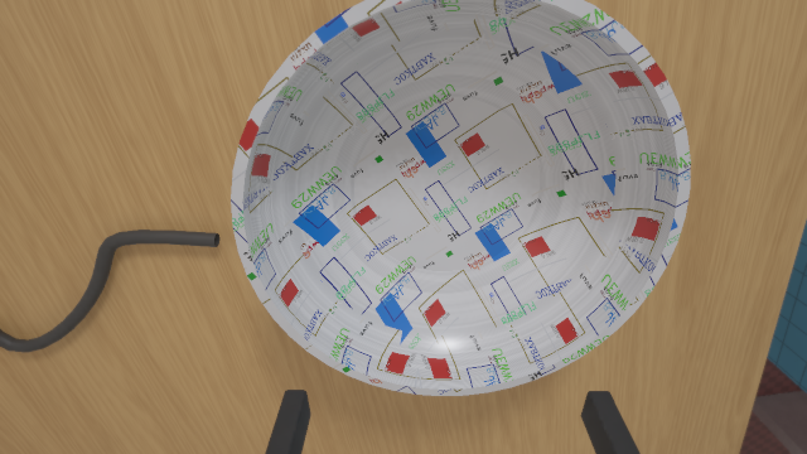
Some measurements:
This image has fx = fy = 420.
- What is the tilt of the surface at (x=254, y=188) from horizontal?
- 76°
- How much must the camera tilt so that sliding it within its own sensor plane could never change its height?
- 26°
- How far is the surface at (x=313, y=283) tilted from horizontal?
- 50°
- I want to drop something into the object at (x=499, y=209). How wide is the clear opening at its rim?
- 16 centimetres
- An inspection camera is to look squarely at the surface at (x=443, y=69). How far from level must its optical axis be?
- 56°
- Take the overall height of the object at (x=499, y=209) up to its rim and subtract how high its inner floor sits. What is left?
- 4 centimetres
